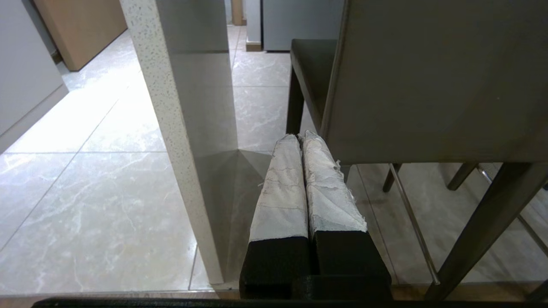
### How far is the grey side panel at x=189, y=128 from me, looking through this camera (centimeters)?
~43.3 centimeters

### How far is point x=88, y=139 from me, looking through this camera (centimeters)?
~124.4 centimeters

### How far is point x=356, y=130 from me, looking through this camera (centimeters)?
~35.7 centimeters

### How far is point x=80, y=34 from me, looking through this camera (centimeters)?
~176.7 centimeters

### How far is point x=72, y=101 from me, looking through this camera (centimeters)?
~147.2 centimeters

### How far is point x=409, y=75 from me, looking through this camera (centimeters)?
~30.8 centimeters

